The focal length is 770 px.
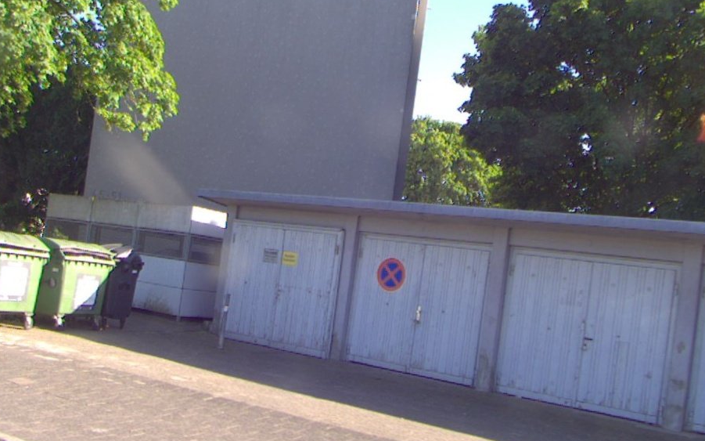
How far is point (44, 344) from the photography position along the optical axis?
1071 cm

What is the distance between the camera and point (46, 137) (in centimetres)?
3906

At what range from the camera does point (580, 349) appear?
1181cm

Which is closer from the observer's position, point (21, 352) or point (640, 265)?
point (21, 352)

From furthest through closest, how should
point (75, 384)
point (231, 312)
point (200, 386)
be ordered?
point (231, 312) > point (200, 386) > point (75, 384)

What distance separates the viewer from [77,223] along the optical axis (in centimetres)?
1796

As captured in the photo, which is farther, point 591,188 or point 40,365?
point 591,188

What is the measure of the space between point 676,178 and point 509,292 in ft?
41.8

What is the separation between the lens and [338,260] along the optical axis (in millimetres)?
14016

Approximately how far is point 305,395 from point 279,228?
5.56 metres

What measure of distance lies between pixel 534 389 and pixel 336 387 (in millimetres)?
3291

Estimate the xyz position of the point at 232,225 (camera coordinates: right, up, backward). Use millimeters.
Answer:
(-2424, -98, -15451)

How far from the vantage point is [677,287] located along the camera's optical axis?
443 inches

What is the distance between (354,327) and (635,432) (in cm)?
525

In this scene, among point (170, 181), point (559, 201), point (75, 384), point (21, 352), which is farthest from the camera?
point (559, 201)

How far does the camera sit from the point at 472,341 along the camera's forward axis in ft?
41.8

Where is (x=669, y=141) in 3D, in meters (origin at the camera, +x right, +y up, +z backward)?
(9.59, 2.28, -24.08)

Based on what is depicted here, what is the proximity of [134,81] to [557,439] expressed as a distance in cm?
1032

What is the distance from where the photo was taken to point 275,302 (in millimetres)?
14581

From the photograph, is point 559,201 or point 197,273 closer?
point 197,273

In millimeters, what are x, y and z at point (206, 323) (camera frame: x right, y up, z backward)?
(-3251, -2198, -16906)

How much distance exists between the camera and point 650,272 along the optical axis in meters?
11.5

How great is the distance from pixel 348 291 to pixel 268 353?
180 cm
